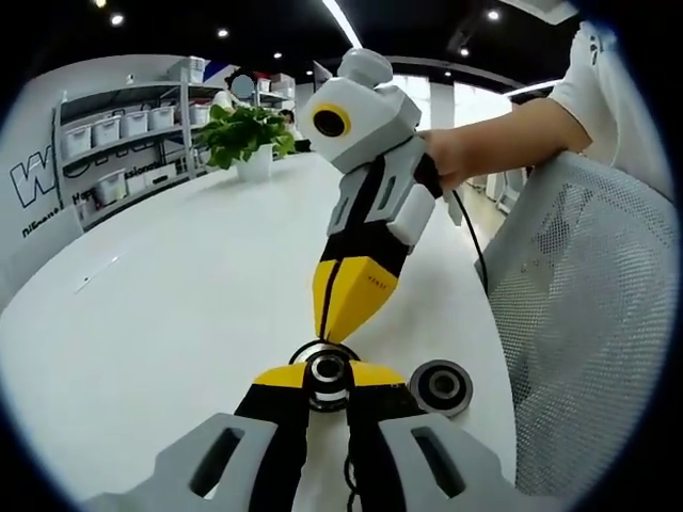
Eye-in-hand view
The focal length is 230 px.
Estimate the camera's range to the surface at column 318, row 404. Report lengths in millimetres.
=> 110 mm
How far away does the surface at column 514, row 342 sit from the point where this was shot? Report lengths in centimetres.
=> 14.5 cm
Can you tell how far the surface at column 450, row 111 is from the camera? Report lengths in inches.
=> 153.5 in
